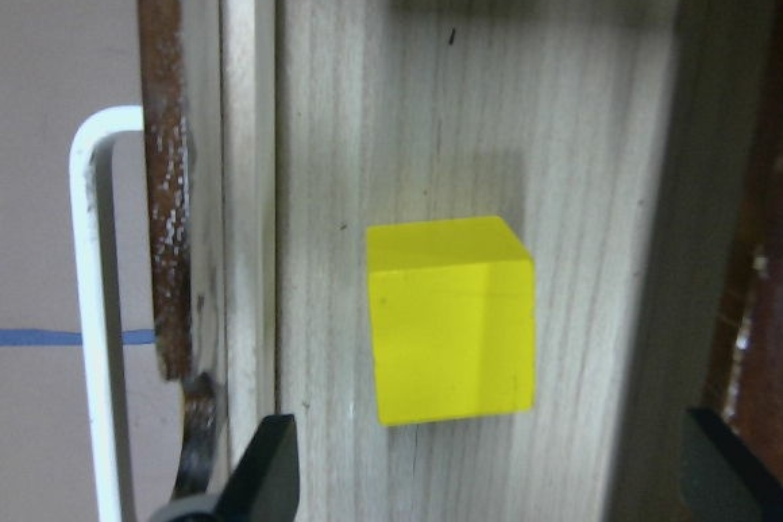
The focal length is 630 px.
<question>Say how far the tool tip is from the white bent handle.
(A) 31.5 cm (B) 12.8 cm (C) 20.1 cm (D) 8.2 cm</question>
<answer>B</answer>
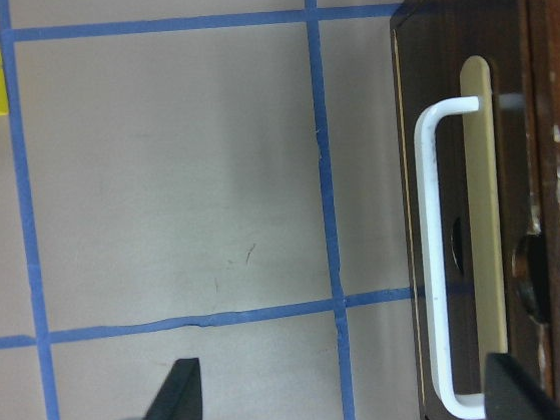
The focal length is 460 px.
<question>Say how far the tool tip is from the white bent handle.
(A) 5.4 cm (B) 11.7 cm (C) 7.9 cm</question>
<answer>B</answer>
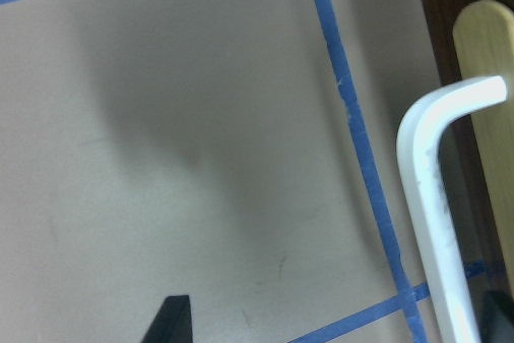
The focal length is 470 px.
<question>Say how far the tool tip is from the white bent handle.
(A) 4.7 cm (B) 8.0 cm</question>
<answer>B</answer>
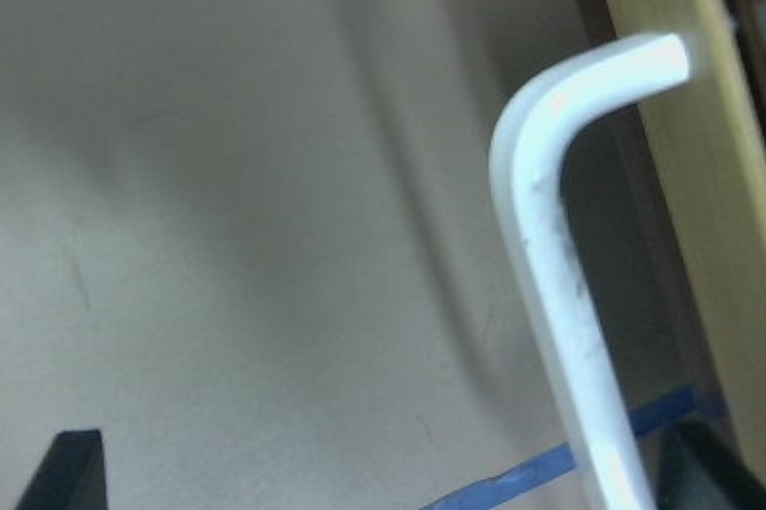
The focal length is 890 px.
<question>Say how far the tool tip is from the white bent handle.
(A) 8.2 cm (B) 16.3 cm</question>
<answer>A</answer>
